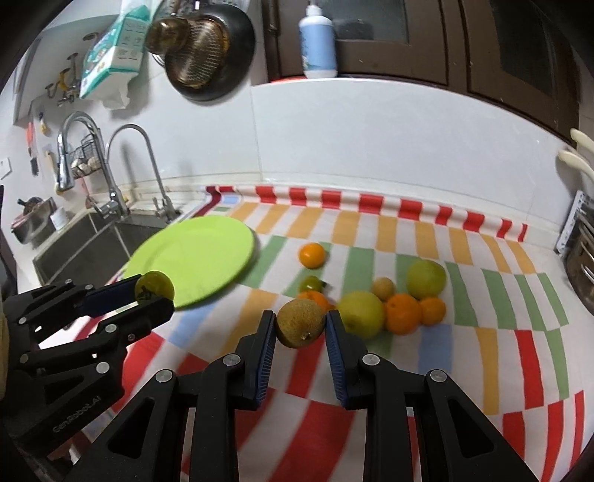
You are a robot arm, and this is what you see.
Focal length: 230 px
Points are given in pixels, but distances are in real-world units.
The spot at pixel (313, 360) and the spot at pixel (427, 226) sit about 12.4 in from each other.
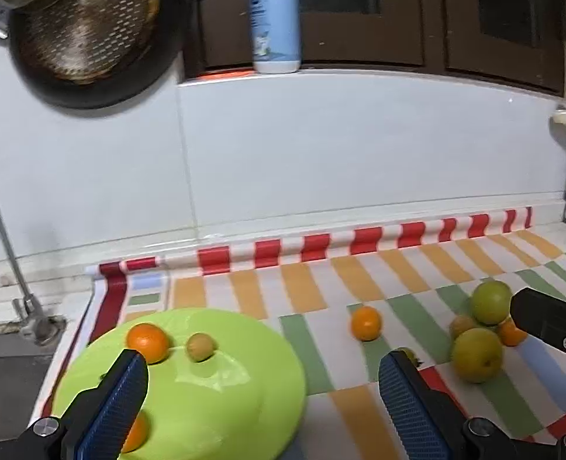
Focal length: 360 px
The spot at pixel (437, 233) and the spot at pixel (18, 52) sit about 24.4 in from each other.
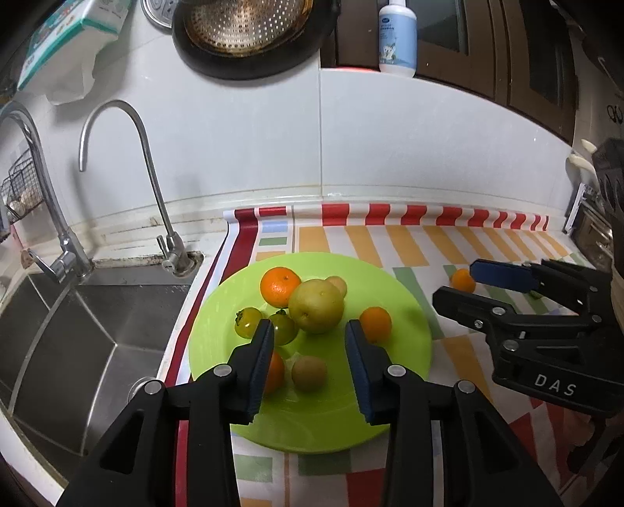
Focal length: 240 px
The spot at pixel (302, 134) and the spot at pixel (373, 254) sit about 8.0 in from each other.
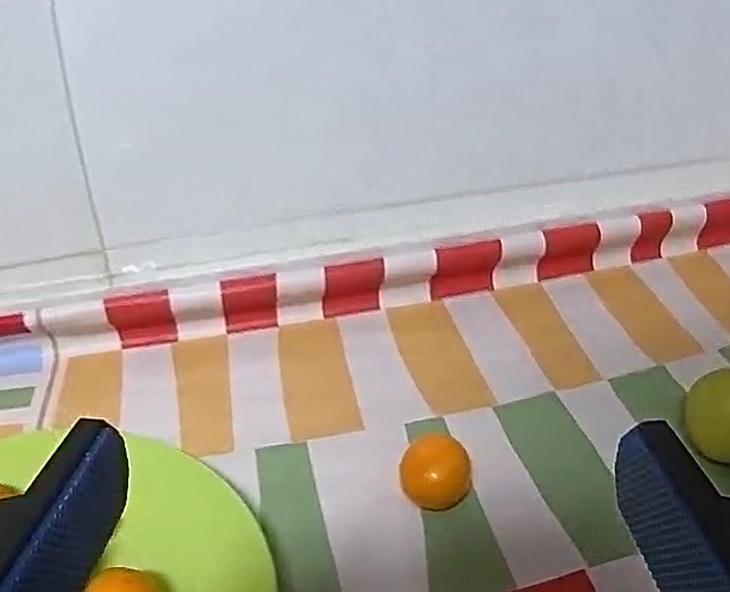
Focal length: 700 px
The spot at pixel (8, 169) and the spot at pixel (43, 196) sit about 1.1 in from each other.
